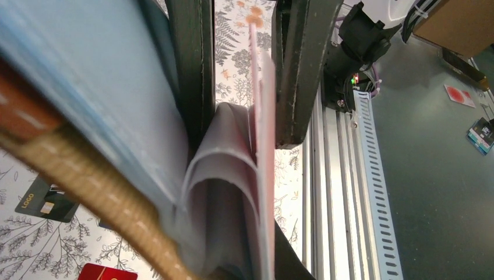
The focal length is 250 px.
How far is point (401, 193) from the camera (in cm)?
43.4
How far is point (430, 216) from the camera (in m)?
0.43
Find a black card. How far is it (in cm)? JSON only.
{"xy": [45, 203], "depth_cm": 26.9}
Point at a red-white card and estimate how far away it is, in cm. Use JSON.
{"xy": [460, 96], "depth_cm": 66.6}
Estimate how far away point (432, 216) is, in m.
0.43
